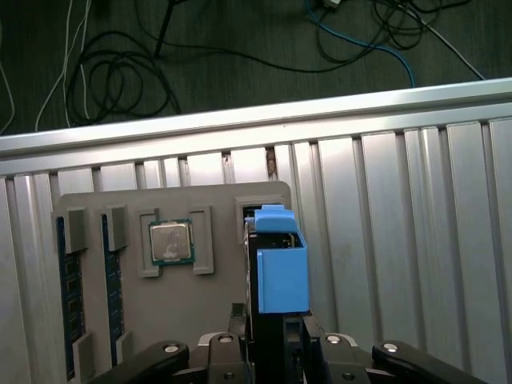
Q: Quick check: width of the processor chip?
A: About 1.3 inches.
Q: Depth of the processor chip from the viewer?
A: About 10.5 inches.
